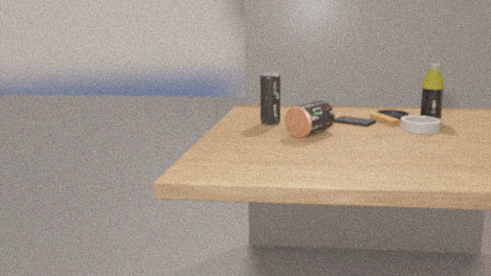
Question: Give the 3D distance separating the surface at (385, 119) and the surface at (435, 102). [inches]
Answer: 5.3 inches

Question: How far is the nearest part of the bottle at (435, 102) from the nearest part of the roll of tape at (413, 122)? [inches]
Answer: 0.8 inches

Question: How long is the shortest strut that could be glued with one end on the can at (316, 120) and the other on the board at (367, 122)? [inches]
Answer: 3.5 inches

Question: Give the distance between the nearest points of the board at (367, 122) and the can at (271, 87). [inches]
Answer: 5.5 inches

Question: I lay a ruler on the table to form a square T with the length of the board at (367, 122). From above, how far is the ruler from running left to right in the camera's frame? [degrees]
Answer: 50 deg

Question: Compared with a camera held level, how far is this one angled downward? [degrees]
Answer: 15 deg

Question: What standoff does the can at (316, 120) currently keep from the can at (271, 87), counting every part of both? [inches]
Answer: 3.3 inches

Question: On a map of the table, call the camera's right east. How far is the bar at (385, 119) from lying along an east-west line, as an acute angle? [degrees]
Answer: 74 deg

